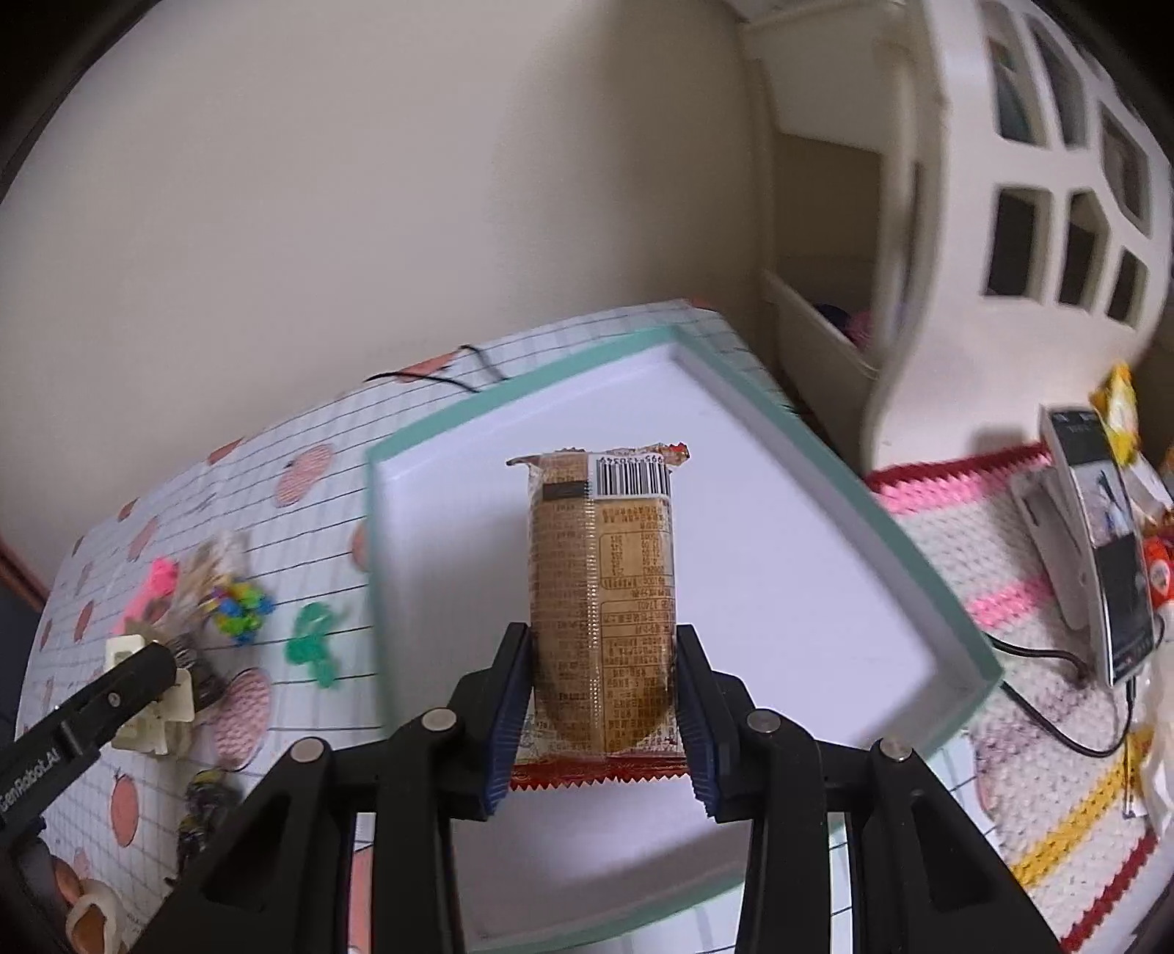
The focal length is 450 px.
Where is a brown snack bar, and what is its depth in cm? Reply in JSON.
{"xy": [601, 514], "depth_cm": 11.0}
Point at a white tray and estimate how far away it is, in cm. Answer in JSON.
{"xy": [805, 594], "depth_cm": 18.4}
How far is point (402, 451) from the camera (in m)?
0.280
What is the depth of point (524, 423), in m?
0.293
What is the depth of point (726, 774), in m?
0.066
